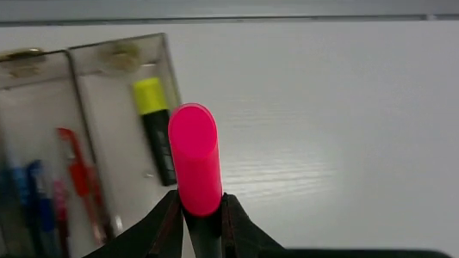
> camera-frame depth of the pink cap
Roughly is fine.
4 inches.
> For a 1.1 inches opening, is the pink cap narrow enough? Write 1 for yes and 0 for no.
1
